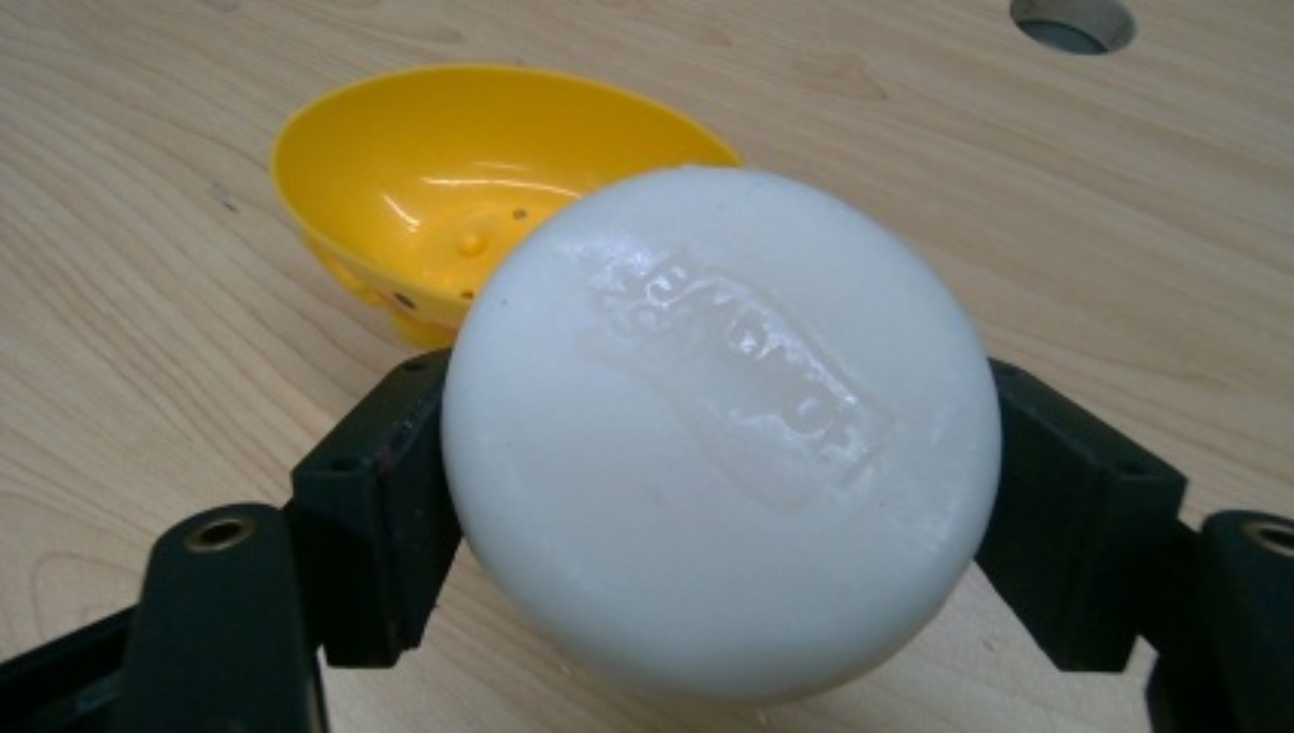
### If you stood where the camera is, facing the same way, which way, left or right, would you turn your head to look straight at the yellow bowl at (437, 157)?
left

### Could the gripper sweep through the whole left half of the photo and hit the part of the yellow bowl at (437, 157)?
yes

